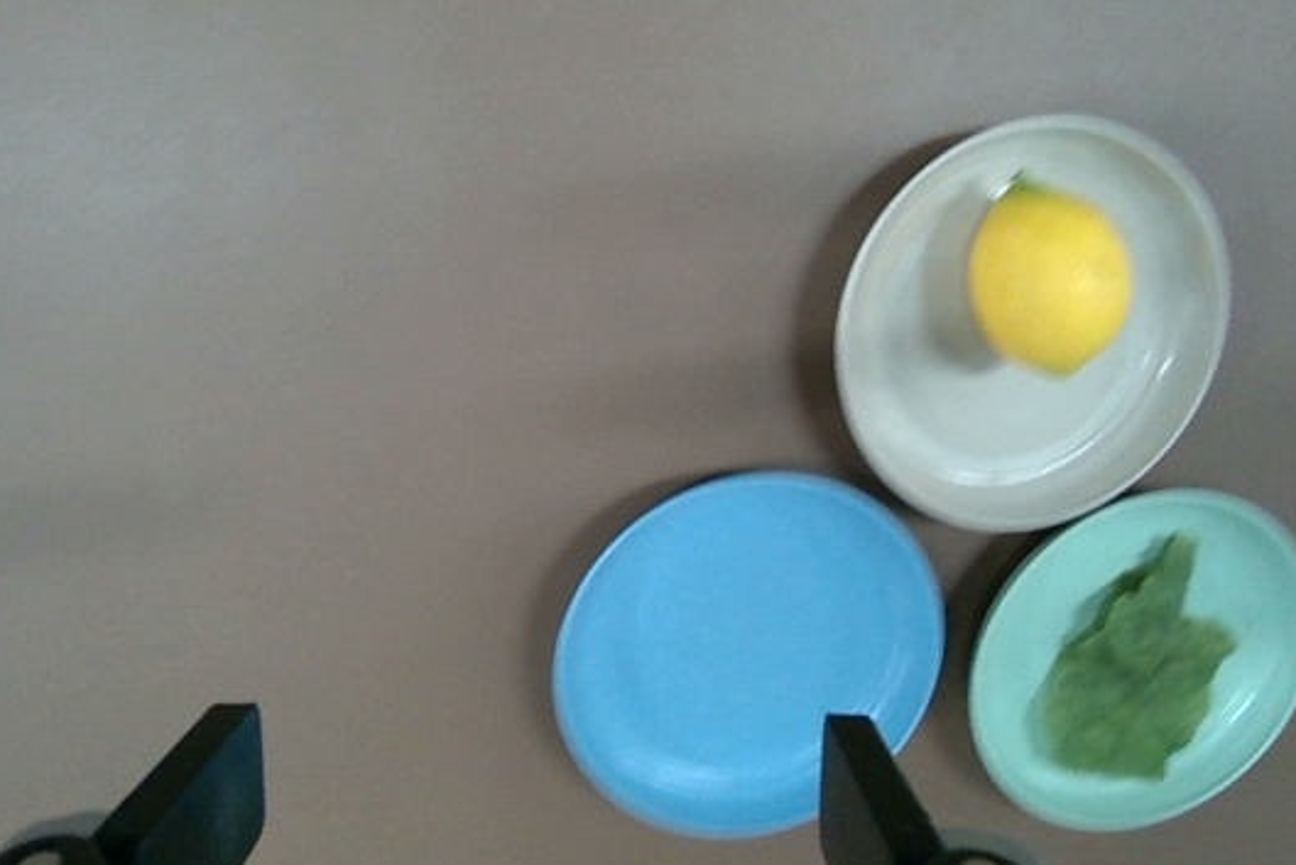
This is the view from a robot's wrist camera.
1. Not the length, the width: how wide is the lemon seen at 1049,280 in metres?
0.070
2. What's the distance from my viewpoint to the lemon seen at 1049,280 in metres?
0.406
